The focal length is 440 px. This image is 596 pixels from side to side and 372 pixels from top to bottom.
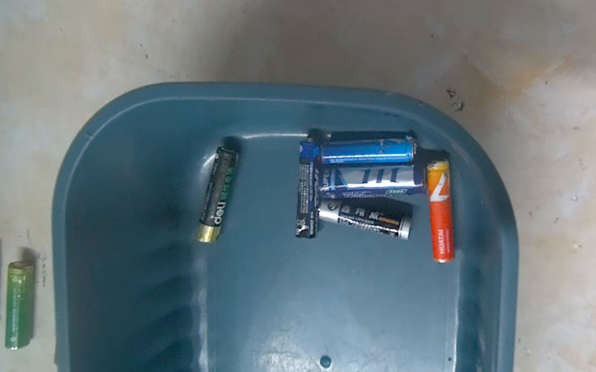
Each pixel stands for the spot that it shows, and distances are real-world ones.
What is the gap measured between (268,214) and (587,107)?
0.508 feet

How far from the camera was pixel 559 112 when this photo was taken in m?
0.174

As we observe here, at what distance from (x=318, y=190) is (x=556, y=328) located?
0.414 feet

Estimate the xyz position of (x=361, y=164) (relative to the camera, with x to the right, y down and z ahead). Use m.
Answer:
(0.030, -0.009, 0.195)

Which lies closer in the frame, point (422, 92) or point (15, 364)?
point (422, 92)

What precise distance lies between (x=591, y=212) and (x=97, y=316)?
20.9 cm

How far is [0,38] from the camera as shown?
260 millimetres

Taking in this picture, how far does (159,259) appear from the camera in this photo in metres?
0.220

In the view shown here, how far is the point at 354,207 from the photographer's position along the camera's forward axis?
0.200m

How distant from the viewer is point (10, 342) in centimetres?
27.2

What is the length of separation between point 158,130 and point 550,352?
0.194m

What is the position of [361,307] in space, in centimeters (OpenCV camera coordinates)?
(3.2, 5.5, 21.2)

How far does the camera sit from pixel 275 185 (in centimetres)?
21.9

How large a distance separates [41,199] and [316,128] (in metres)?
0.154

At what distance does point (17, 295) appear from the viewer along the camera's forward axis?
0.878 feet

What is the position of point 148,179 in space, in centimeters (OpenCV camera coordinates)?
(-6.0, -0.3, 20.4)

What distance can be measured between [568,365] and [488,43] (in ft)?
0.476

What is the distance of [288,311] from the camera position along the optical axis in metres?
0.224

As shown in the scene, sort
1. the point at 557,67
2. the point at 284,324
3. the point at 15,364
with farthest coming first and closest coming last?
the point at 15,364
the point at 284,324
the point at 557,67

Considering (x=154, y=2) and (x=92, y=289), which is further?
(x=154, y=2)

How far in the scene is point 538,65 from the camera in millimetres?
175

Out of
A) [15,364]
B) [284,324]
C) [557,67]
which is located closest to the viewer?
[557,67]

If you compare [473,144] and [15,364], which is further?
[15,364]
